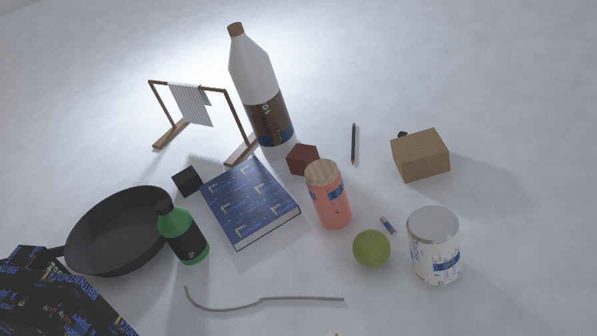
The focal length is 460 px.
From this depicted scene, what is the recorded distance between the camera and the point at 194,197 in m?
1.038

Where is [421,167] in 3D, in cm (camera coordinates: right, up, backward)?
(23.1, 0.2, -86.9)

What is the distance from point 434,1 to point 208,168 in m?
0.884

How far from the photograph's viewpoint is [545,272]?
68.3 centimetres

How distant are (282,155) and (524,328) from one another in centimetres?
59.3

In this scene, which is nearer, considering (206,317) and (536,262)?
(536,262)

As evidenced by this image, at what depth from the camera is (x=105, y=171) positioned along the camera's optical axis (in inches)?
47.92

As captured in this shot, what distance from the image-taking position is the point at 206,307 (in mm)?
795

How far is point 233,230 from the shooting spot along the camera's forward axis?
35.16 inches

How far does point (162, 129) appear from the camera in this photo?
1301mm

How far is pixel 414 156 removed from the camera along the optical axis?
2.838 ft

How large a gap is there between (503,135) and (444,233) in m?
0.371

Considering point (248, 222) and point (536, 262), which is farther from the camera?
point (248, 222)

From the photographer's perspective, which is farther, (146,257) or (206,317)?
(146,257)

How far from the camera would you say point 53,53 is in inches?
81.67

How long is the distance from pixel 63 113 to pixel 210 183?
32.84 inches

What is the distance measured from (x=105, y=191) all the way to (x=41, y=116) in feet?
2.125

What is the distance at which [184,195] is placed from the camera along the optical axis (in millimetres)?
1039

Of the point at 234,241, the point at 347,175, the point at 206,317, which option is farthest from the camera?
the point at 347,175

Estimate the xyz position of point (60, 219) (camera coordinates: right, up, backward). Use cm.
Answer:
(-57.1, -12.4, -111.1)

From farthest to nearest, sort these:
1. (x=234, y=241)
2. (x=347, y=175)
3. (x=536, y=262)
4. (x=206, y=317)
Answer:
(x=347, y=175) → (x=234, y=241) → (x=206, y=317) → (x=536, y=262)

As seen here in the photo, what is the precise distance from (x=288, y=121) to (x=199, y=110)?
9.45 inches

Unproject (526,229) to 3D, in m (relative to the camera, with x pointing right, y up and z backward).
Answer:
(0.367, -0.099, -0.745)
